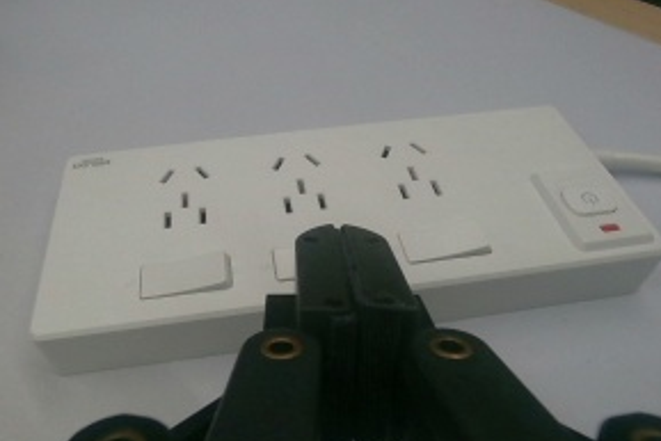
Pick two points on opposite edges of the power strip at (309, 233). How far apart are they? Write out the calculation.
Actual size ≈ 21.5 cm
Endpoints: (45, 268), (623, 192)
Size in the image = sqrt((623 - 45)^2 + (268 - 192)^2) = 583 px
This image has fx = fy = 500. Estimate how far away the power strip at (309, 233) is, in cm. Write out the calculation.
Distance from the camera = focal length * actual size / size in the image = 500 * 21.5 / 583 = 18.4 cm
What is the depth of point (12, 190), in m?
0.231
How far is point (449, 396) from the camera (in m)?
0.061
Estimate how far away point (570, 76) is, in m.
0.281
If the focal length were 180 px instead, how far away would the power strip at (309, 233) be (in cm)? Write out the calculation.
Distance from the camera = focal length * actual size / size in the image = 180 * 21.5 / 583 = 6.6 cm
